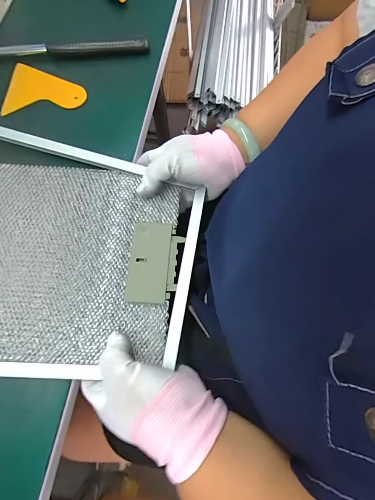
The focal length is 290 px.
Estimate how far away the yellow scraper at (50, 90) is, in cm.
38.0
